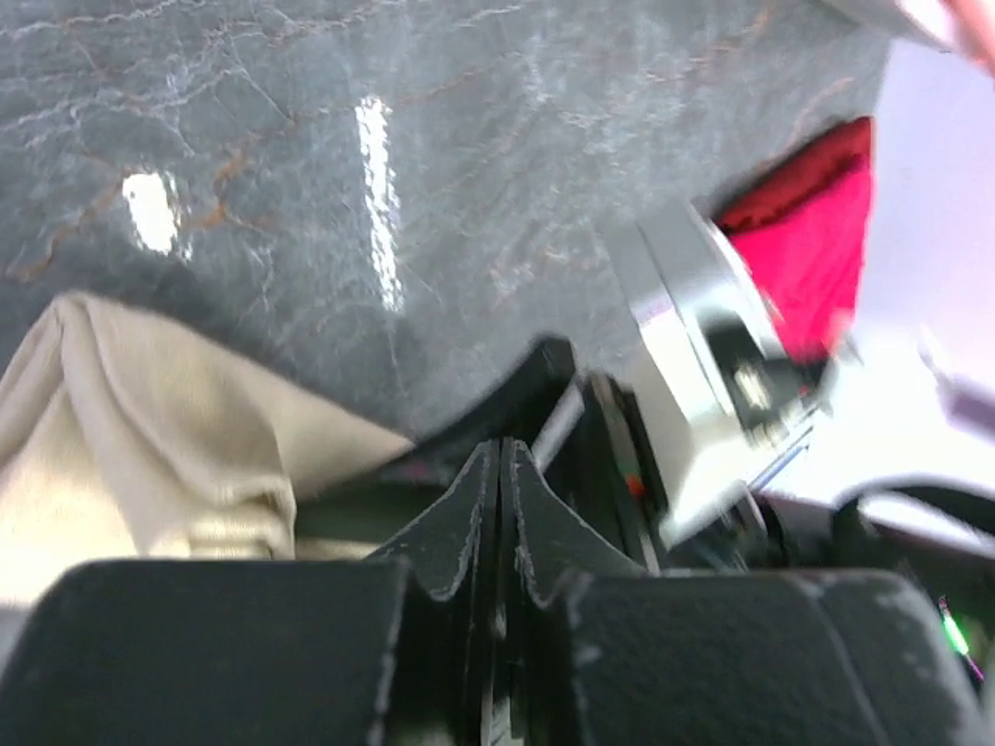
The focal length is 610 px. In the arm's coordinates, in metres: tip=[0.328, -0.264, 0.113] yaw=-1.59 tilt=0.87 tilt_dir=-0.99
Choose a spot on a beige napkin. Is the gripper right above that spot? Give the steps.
Beige napkin: pixel (153, 443)
Going straight down, the gripper lands at: (290, 336)
Error right in the picture ≈ -0.057 m
Error up in the picture ≈ -0.011 m
Picture right, in the arm's axes = (cos(yaw), sin(yaw)) = (cos(-1.59), sin(-1.59)) = (-0.019, -1.000)
Picture up, in the arm's axes = (-sin(yaw), cos(yaw)) = (1.000, -0.019)
Move = error right × picture right + error up × picture up = -0.057 × (-0.019, -1.000) + (-0.011) × (1.000, -0.019) = (-0.010, 0.057) m
Target = tip + move = (0.328, -0.264) + (-0.010, 0.057) = (0.318, -0.207) m
Length of the move = √((-0.010)² + 0.057²) = 0.058 m
Lined up (within 0.02 m)? 0.058 ≥ 0.02, so no
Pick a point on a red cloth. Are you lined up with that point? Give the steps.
Red cloth: pixel (802, 260)
Going straight down, the gripper lands at: (290, 336)
Error right in the picture ≈ 0.383 m
Error up in the picture ≈ -0.034 m (as if seen from straight overhead; perspective puts the point's pixel above the landing spot)
Picture right, in the arm's axes = (cos(yaw), sin(yaw)) = (cos(-1.59), sin(-1.59)) = (-0.019, -1.000)
Picture up, in the arm's axes = (-sin(yaw), cos(yaw)) = (1.000, -0.019)
Move = error right × picture right + error up × picture up = 0.383 × (-0.019, -1.000) + (-0.034) × (1.000, -0.019) = (-0.041, -0.382) m
Target = tip + move = (0.328, -0.264) + (-0.041, -0.382) = (0.287, -0.646) m
Length of the move = √((-0.041)² + (-0.382)²) = 0.384 m
Lined up (within 0.02 m)? 0.384 ≥ 0.02, so no
